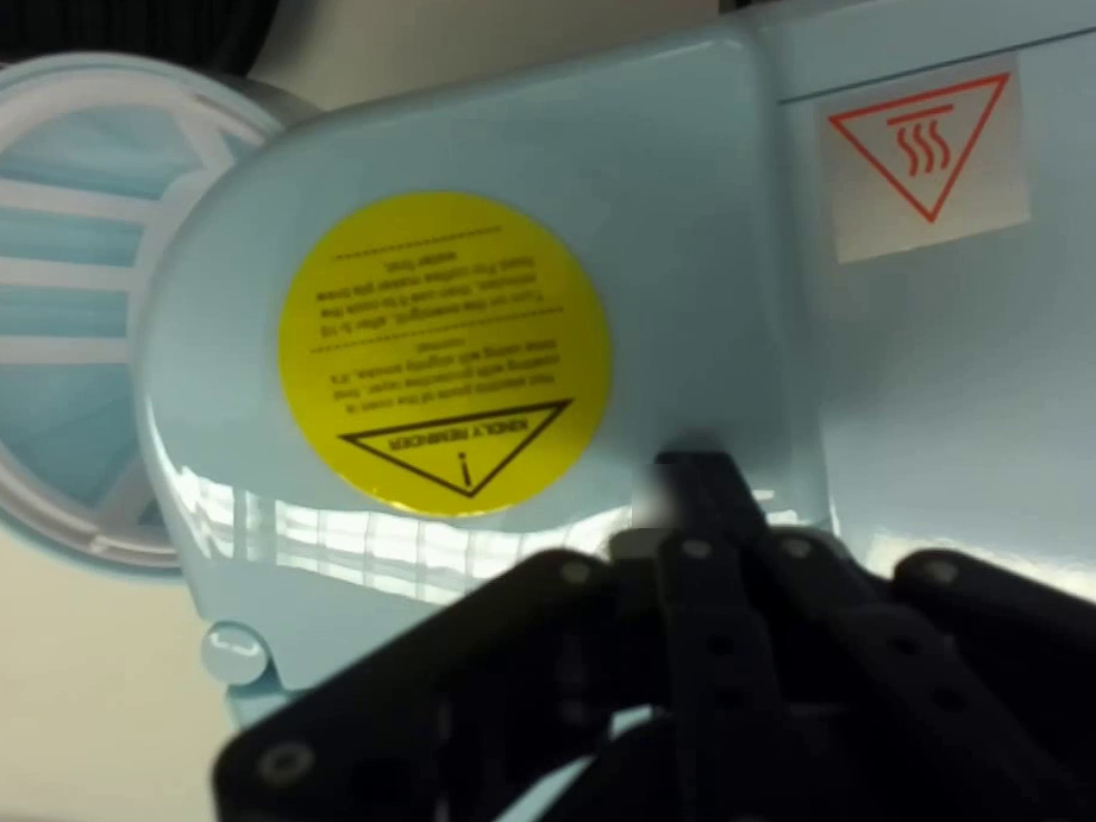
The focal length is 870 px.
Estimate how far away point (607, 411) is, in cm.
16.8
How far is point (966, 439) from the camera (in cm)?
17.3
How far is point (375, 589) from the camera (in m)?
0.184
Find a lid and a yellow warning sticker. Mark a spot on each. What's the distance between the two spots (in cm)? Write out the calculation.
Lid: pixel (56, 169), depth ≈ 19.5 cm
Yellow warning sticker: pixel (443, 345), depth ≈ 16.6 cm
Offset in the image plane ≈ 9.8 cm
Depth offset = 19.5 − 16.6 = 2.9 cm
Straight-line distance = √(offset in the image plane² + depth offset²) = √(9.8² + 2.9²) = 10.2 cm
